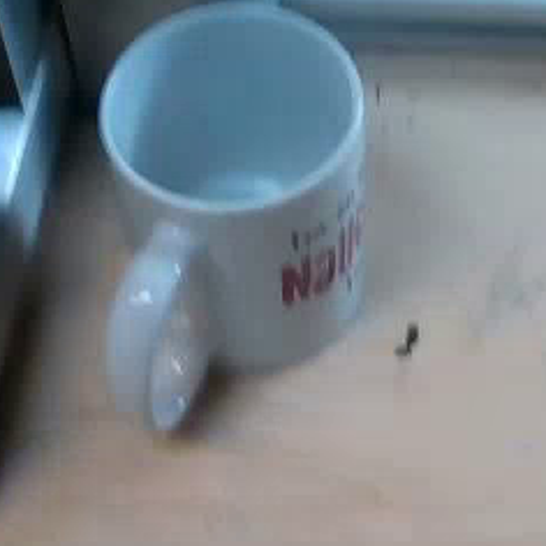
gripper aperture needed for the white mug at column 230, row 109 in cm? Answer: Approx. 7.4 cm.
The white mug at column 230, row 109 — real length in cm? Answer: Approx. 12.2 cm.
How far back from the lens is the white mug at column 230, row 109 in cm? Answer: Approx. 48.1 cm.
